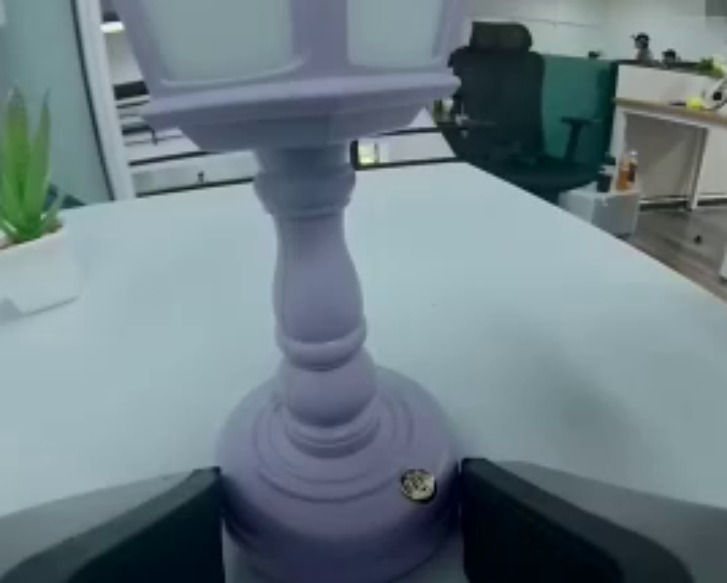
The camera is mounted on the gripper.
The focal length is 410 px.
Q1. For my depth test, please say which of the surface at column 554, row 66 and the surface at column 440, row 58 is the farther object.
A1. the surface at column 554, row 66

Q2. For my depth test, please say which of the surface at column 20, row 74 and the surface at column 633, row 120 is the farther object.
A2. the surface at column 633, row 120

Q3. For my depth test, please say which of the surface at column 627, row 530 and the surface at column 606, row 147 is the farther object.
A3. the surface at column 606, row 147

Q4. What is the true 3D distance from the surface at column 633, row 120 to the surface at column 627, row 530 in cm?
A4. 290 cm

